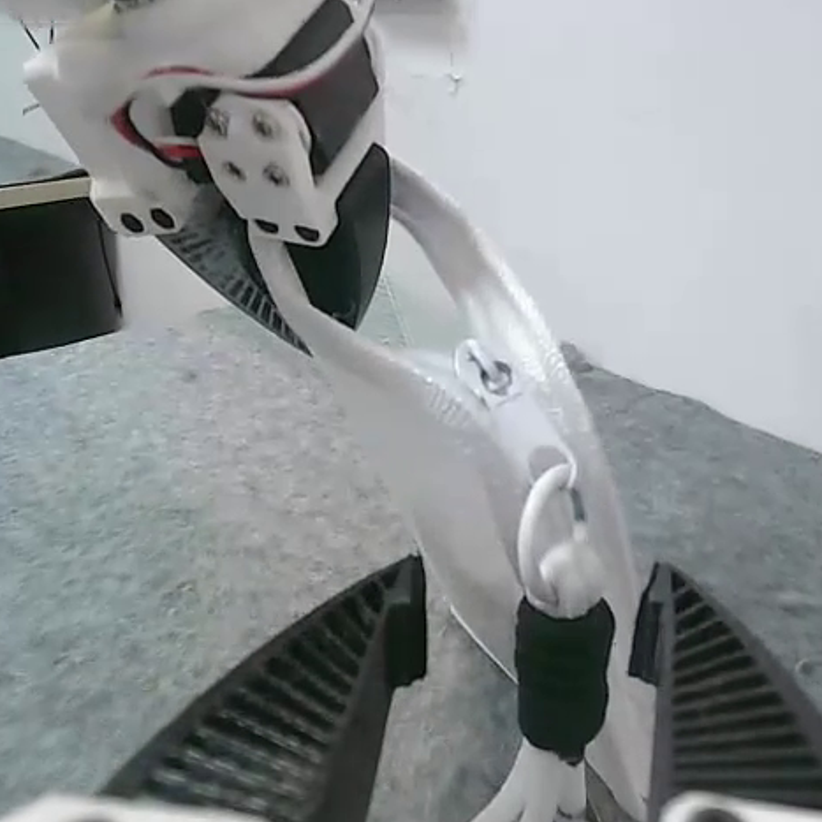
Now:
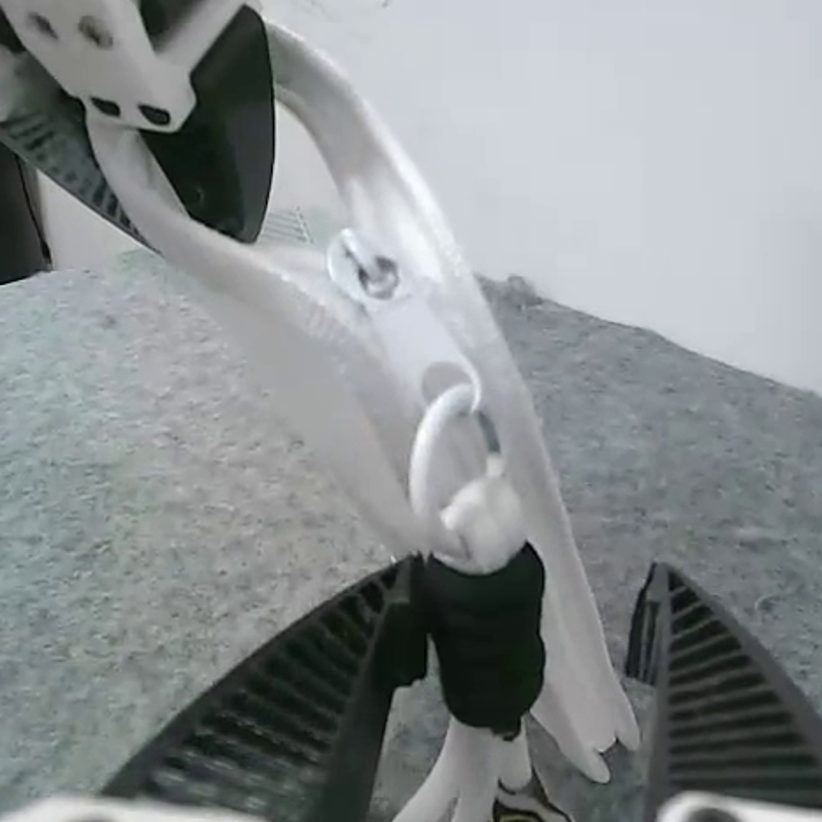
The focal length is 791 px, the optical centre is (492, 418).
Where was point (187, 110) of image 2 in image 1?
[331, 228]
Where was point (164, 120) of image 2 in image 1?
[314, 237]
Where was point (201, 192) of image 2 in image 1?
[321, 283]
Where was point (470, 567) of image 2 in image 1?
[558, 613]
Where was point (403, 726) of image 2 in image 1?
[464, 768]
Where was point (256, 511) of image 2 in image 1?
[325, 558]
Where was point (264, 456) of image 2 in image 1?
[333, 508]
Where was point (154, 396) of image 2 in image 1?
[232, 448]
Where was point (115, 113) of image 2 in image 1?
[273, 231]
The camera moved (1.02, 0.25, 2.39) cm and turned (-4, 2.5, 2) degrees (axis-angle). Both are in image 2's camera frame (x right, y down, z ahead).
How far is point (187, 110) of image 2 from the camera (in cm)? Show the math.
Same point in image 1: (331, 228)
Lens distortion: small
Corrected for the turn = (331, 228) rotated by (4, -2.5, -2) degrees = (283, 173)
Disparity in x = 283 − 187 = 96 px
Pixels from centre = 283 − 492 = -209 px
Depth = (focal length × move right − pixels from centre × move ahead) ÷ disparity = (791 × 1.02 − (-209) × 2.39) ÷ 96 = (806.82 − (-499.51)) ÷ 96 = 1306.33 ÷ 96 = 13.6 cm
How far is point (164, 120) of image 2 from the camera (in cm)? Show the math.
Same point in image 1: (314, 237)
Lens distortion: small
Corrected for the turn = (314, 237) rotated by (4, -2.5, -2) degrees = (266, 183)
Disparity in x = 266 − 164 = 102 px
Pixels from centre = 266 − 492 = -226 px
Depth = (focal length × move right − pixels from centre × move ahead) ÷ disparity = (791 × 1.02 − (-226) × 2.39) ÷ 102 = (806.82 − (-540.14)) ÷ 102 = 1346.96 ÷ 102 = 13.2 cm
